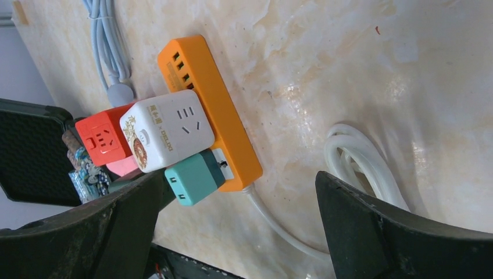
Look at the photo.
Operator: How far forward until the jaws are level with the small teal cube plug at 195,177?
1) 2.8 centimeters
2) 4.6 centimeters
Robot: 2)
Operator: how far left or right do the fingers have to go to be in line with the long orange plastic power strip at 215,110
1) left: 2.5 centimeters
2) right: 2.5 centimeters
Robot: 1)
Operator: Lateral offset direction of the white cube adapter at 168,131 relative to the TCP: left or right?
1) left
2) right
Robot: 1)
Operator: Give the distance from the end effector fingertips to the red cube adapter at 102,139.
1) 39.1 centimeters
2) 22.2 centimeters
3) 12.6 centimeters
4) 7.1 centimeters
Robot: 2)
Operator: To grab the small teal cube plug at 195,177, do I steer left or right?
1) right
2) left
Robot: 2)
